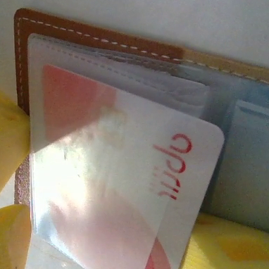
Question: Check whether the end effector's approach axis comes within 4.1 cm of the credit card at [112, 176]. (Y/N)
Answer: Y

